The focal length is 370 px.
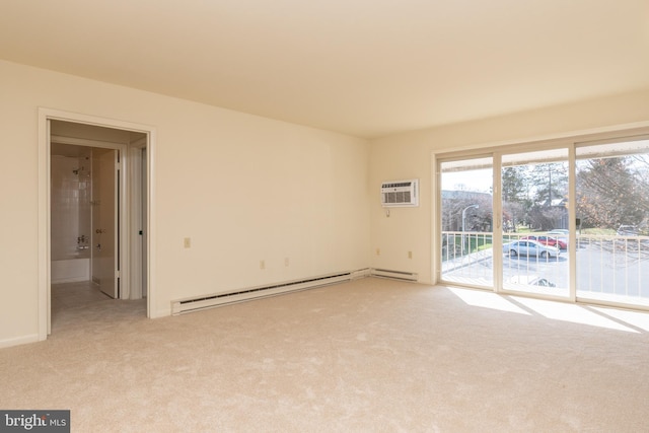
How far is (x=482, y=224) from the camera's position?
17.0 ft

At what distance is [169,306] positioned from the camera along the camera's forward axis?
392 cm

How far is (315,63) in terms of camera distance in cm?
308

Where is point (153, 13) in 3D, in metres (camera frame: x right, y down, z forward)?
(-1.07, -1.27, 2.33)

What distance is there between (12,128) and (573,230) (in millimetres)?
5708

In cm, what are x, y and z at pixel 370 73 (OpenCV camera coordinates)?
(41, -127, 329)

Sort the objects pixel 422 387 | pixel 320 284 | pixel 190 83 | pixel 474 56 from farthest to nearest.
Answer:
pixel 320 284
pixel 190 83
pixel 474 56
pixel 422 387

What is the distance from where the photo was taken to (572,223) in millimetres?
4359

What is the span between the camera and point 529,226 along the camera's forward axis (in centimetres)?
474

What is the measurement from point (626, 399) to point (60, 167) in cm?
787

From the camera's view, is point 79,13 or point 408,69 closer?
point 79,13

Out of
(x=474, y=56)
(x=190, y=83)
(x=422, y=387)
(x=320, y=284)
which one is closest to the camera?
(x=422, y=387)

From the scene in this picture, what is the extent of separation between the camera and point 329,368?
2.54 meters

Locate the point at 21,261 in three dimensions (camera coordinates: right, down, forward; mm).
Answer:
(-2527, 373, 3098)

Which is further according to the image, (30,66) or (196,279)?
(196,279)

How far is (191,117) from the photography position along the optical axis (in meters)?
4.10

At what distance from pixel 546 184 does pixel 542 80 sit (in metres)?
1.59

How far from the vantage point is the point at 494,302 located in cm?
442

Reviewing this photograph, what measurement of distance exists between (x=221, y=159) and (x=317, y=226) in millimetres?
1799

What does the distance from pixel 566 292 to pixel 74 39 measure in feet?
18.0

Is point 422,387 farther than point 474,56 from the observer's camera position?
No

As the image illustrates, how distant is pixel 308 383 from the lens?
7.62 ft

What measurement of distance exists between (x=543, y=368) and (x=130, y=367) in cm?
285
